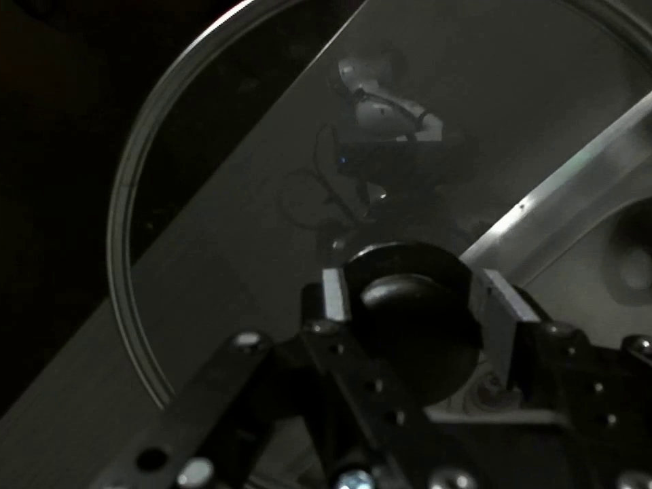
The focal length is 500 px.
Not the pixel distance, the real one: how far is the surface at [542, 396] from the surface at [449, 354]? Use cm. 4.8 cm
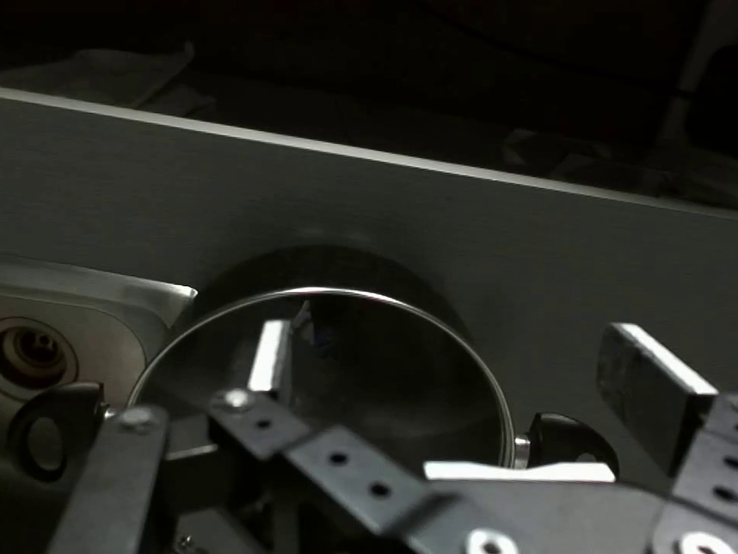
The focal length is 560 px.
Not the pixel distance, the real one: how far is the surface at [74, 518] from the surface at [224, 405]? Use cm. 3.5 cm
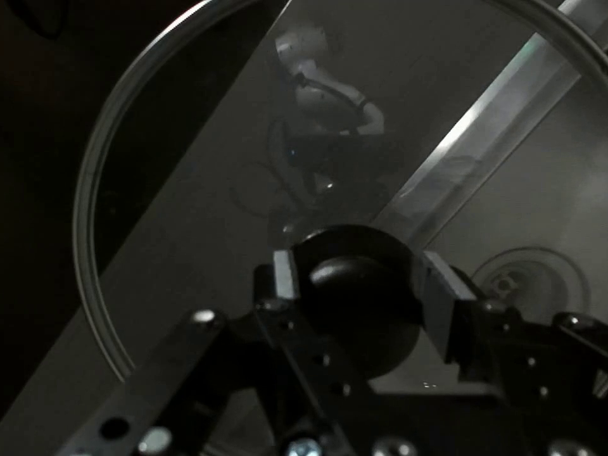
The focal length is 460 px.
Not the pixel distance, the real one: how far is the surface at [433, 199] from the surface at [48, 74]? Use cm. 123.3 cm
